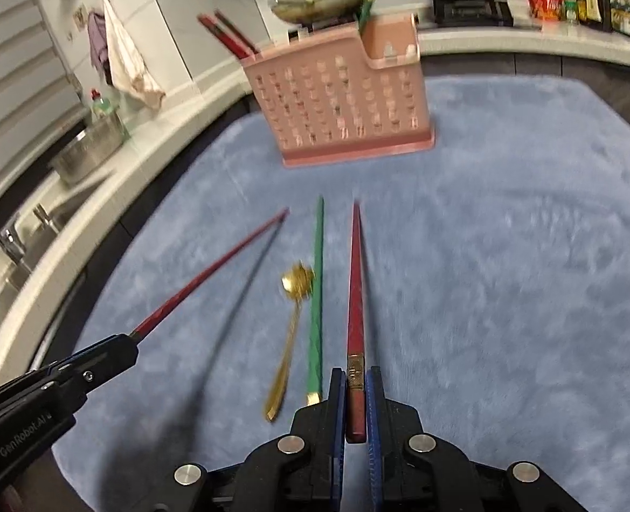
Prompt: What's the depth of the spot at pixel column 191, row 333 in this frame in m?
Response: 0.269

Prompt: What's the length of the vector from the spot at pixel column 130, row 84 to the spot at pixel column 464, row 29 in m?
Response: 0.899

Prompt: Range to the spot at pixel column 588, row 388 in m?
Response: 0.127

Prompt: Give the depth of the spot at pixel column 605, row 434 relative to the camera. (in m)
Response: 0.105

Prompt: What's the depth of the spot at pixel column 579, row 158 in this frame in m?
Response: 0.256

